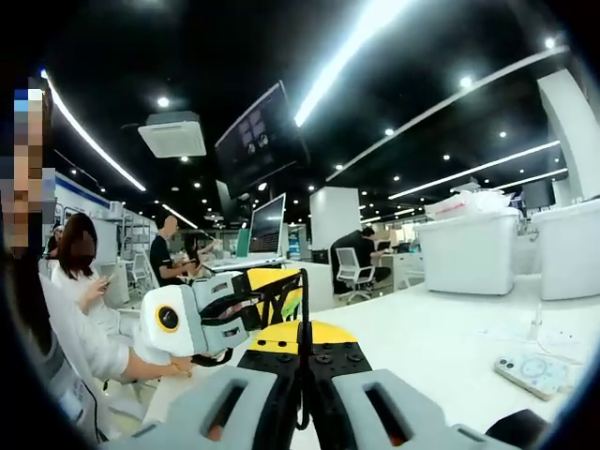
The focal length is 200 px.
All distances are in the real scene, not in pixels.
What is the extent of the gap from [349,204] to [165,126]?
4827 millimetres

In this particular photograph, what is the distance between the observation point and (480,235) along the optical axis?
45.6 centimetres

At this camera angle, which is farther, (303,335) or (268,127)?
(268,127)

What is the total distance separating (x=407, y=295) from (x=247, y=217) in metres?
1.53

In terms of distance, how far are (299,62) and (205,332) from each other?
8.034ft

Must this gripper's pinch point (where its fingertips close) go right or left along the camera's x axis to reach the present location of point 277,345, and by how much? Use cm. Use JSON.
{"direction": "left", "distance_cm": 2.5}

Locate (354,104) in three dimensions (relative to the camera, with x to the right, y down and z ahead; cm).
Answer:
(65.9, -180.1, 251.6)

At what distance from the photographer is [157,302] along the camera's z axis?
5.37 inches

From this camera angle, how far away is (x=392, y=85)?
2.04 m

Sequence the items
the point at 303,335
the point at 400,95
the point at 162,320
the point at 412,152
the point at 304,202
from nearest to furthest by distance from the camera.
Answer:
the point at 303,335 < the point at 162,320 < the point at 400,95 < the point at 412,152 < the point at 304,202

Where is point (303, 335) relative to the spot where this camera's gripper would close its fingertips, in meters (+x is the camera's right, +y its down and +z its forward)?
(-0.015, 0.002, -0.036)

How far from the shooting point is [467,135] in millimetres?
2764

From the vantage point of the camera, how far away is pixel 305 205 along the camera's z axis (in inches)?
230.69

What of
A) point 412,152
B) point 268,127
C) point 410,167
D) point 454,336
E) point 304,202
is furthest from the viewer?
point 304,202

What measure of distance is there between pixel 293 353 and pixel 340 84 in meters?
2.84

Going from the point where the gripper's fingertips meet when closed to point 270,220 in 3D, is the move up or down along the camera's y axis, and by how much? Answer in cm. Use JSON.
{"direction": "up", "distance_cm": 7.4}

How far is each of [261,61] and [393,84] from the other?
172.3cm

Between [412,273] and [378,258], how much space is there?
1.28 metres

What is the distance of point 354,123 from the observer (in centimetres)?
298.2

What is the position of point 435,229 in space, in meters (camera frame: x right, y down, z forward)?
(0.457, 0.015, 0.625)

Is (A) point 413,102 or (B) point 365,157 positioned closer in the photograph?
(A) point 413,102

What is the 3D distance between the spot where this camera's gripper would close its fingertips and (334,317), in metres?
0.51

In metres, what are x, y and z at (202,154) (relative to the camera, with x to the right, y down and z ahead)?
(-1.762, -1.151, 2.725)

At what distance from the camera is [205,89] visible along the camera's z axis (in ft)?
5.86

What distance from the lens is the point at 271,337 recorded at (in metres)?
0.08

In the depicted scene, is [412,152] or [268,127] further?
[412,152]

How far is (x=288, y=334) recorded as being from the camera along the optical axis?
86mm
